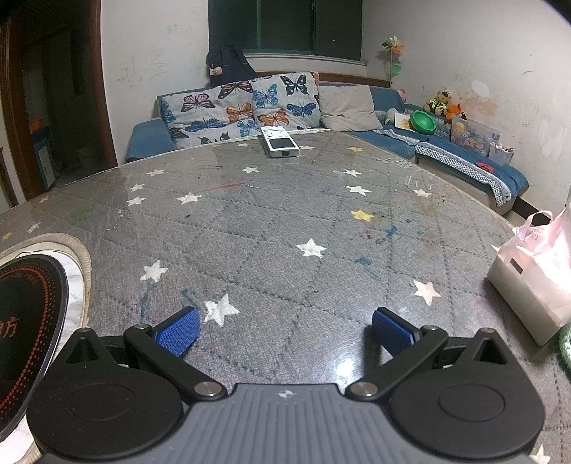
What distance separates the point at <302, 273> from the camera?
About 0.19 metres
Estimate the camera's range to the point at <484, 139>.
About 1.80 metres
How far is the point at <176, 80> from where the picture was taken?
About 1.50 metres
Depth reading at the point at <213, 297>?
About 0.17 metres
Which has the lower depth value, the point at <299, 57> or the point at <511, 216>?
The point at <511, 216>
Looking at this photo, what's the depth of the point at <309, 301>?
About 0.17 metres
